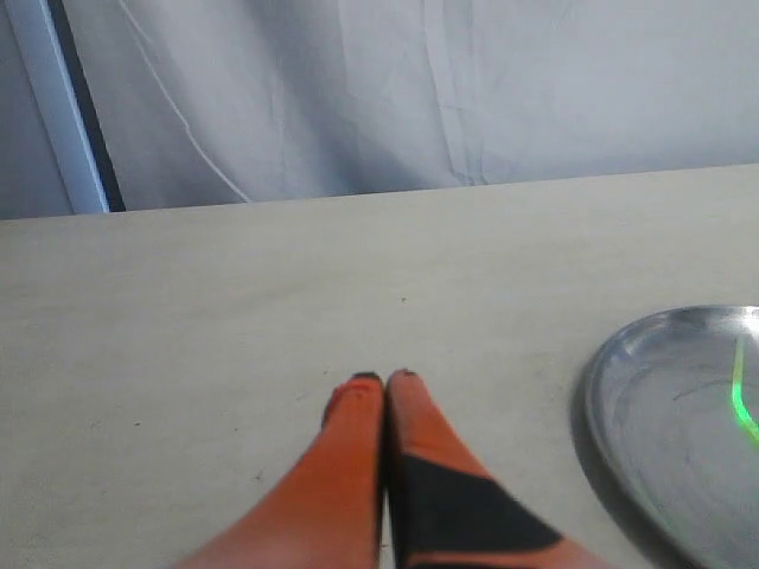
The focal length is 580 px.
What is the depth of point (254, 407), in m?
0.380
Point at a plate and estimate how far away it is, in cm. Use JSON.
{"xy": [652, 404], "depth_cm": 36.7}
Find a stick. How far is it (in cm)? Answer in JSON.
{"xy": [737, 394], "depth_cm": 37.4}
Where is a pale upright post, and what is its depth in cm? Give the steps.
Position in the image: (65, 107)
Edges: (40, 111), (76, 100)
Span in the image = √((76 − 40)² + (111 − 100)²) = 38 px
Real span ≈ 4.1 cm
Depth = focal length × real span / span in the image = 580 × 4.1 / 38 = 62.6 cm
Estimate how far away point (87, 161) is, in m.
0.667
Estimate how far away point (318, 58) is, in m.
0.640
